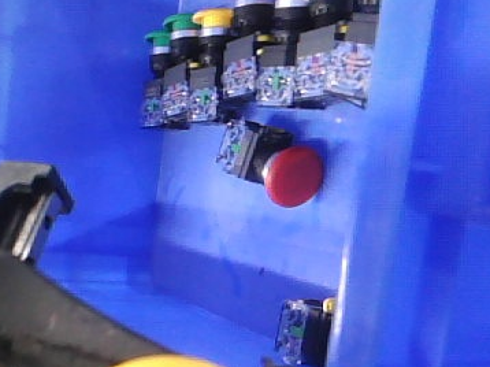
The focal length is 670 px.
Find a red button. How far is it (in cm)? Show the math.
Location: (294, 171)
Opposite edges: (267, 189), (322, 162)
Apparent size = √((322 − 267)² + (189 − 162)²) = 61 px
Actual size ≈ 3.7 cm
Distance from the camera = focal length × actual size / apparent size = 670 × 3.7 / 61 = 40.6 cm
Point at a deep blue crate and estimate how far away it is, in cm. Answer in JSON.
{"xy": [431, 226], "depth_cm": 16.5}
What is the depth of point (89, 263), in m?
0.575
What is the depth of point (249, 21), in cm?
44.6
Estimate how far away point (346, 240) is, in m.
0.170
